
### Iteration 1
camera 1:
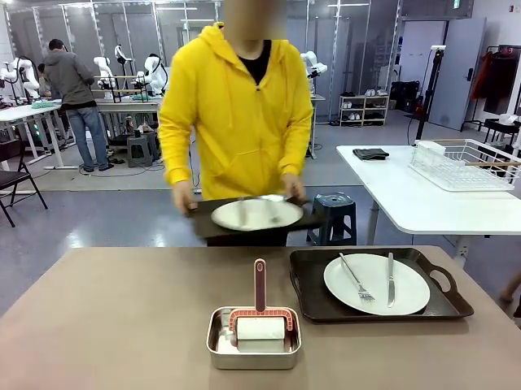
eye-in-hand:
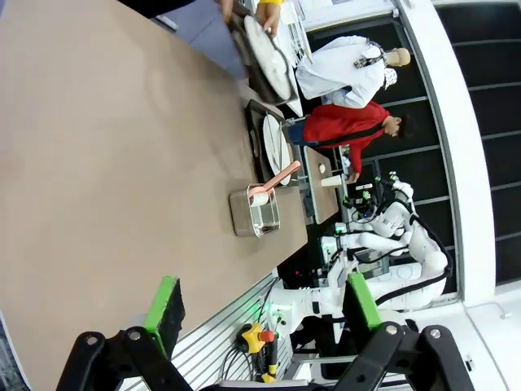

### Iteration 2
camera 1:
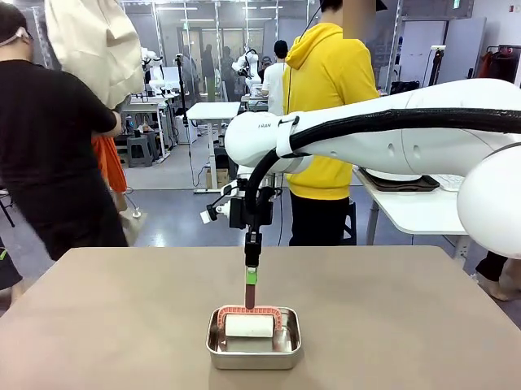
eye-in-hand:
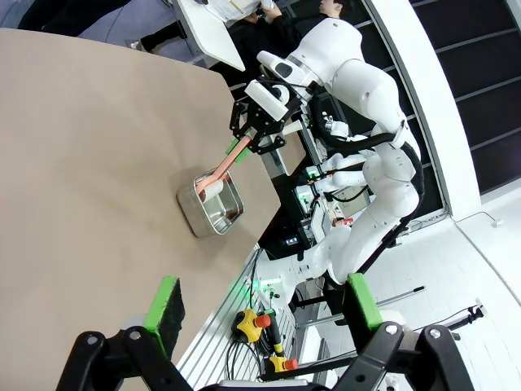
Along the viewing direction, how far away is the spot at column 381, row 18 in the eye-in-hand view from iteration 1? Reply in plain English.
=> Along the camera's viewing axis, the spot at column 381, row 18 in the eye-in-hand view from iteration 1 is 420.1cm out.
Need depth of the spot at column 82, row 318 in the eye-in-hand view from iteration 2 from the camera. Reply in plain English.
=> Relative to the camera, the spot at column 82, row 318 in the eye-in-hand view from iteration 2 sits at a depth of 29.8cm.
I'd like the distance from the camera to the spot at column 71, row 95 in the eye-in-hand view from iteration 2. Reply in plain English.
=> The spot at column 71, row 95 in the eye-in-hand view from iteration 2 sits 39.1cm from the camera.
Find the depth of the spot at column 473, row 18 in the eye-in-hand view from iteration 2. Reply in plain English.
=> Measured from the camera, the spot at column 473, row 18 in the eye-in-hand view from iteration 2 is 316.1cm away.
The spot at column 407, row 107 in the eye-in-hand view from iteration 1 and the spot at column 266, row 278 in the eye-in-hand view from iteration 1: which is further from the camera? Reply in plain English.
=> When the spot at column 407, row 107 in the eye-in-hand view from iteration 1 and the spot at column 266, row 278 in the eye-in-hand view from iteration 1 are compared by camera distance, the farther is the spot at column 407, row 107 in the eye-in-hand view from iteration 1.
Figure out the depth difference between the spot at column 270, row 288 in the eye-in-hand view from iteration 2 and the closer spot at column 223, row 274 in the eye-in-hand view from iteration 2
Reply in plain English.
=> The extra depth of the spot at column 270, row 288 in the eye-in-hand view from iteration 2 over the spot at column 223, row 274 in the eye-in-hand view from iteration 2 is 43.7cm.
